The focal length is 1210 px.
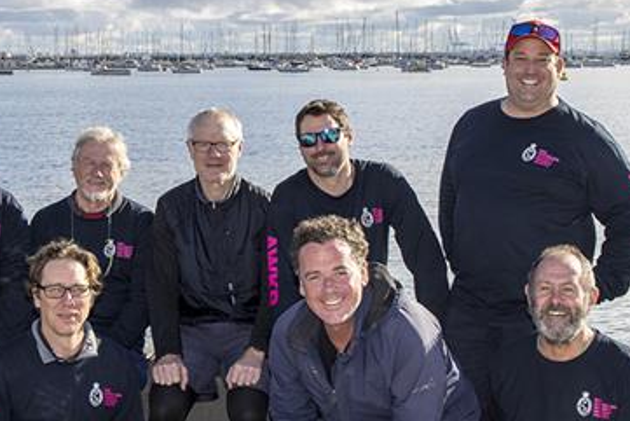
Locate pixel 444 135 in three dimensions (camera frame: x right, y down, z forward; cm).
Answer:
(534, -310, 5131)

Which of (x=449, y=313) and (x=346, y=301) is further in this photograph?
(x=449, y=313)

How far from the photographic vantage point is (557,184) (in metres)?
5.68

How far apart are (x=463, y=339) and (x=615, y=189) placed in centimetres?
97

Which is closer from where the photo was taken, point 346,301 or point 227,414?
point 346,301

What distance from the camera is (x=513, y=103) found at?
5.84 meters

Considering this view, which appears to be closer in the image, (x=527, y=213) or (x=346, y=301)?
(x=346, y=301)

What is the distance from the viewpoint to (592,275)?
5.02 m

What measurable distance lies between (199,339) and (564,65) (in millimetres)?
2198

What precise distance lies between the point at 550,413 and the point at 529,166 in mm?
1243

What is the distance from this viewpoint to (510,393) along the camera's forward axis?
511 centimetres

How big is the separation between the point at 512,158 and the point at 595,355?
1.12 metres

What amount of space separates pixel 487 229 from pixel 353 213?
63 centimetres

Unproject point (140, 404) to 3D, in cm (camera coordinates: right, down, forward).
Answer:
(-77, 85, 526)

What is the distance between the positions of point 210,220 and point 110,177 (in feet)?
1.76

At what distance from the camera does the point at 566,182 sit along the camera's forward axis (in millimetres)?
5687

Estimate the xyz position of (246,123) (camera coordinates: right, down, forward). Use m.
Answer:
(-3.46, -4.40, 61.60)

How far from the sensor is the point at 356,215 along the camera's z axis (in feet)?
19.1

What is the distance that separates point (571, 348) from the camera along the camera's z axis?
501 centimetres

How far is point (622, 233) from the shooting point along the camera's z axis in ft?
18.9

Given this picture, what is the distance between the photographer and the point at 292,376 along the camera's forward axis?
16.4 ft
